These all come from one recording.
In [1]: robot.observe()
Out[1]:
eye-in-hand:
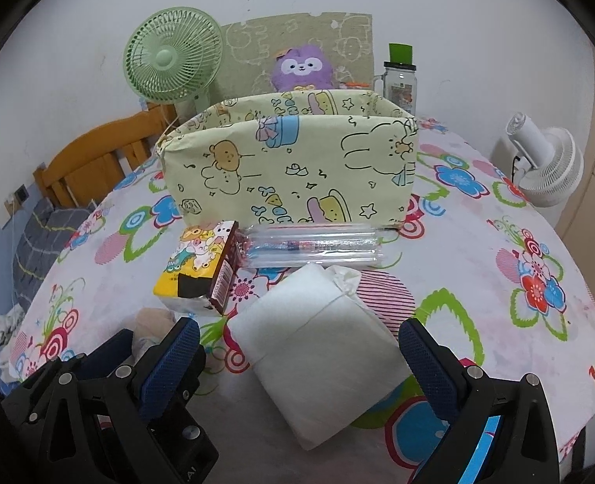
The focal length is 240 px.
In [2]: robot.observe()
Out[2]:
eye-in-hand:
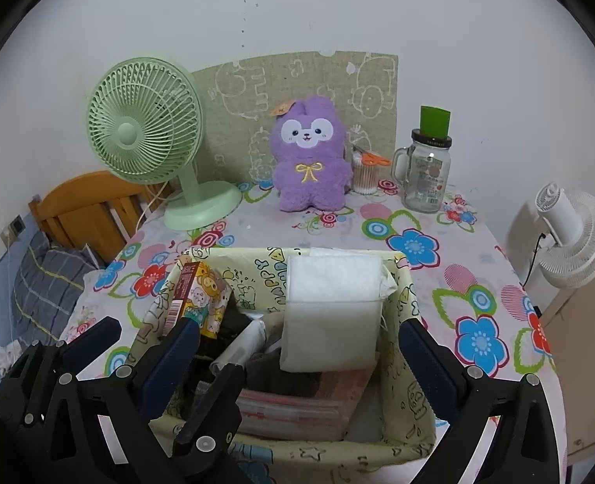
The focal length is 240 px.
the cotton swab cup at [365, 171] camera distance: 0.425 m
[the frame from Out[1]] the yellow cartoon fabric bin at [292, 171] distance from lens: 0.163 m
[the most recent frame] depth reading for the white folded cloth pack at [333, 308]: 0.158 m
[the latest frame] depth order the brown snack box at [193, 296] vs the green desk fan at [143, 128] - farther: The green desk fan
